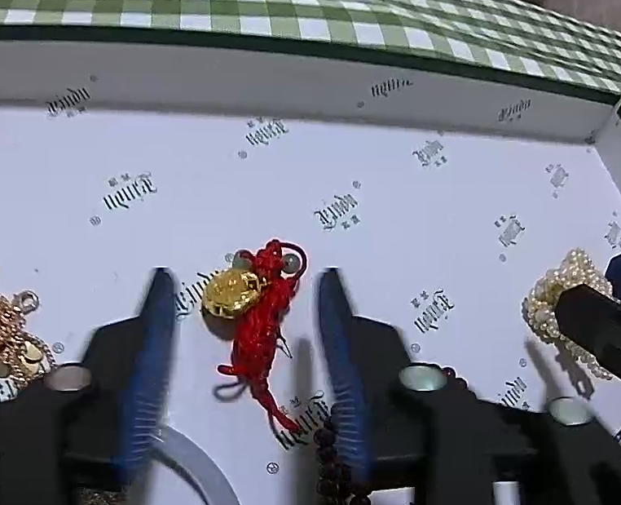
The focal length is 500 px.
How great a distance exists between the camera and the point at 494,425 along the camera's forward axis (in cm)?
7.4

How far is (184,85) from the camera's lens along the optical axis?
0.174m

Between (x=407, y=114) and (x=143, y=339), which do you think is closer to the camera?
(x=143, y=339)

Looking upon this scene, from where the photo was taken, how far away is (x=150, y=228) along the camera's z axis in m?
0.153

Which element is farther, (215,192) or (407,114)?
(407,114)

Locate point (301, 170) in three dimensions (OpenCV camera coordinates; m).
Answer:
(-0.003, -0.030, 0.184)

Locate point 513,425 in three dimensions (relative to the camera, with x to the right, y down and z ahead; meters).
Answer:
(0.033, 0.029, 0.075)

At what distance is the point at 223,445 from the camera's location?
126 mm

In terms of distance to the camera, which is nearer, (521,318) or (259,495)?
(259,495)

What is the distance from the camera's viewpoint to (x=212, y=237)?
158 millimetres

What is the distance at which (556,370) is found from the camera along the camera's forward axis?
0.170 m

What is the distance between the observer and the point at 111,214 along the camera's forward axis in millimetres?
151

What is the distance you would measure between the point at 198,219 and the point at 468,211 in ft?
0.355

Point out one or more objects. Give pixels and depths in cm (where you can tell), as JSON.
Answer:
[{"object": "white tray", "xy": [19, 90], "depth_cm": 15.7}, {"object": "pearls", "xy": [557, 285]}, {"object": "gold charm", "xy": [231, 295], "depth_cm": 14.1}]

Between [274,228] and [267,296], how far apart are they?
33 millimetres

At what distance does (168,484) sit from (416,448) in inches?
2.87

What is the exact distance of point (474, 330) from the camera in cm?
16.9

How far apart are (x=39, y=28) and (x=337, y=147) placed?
121mm
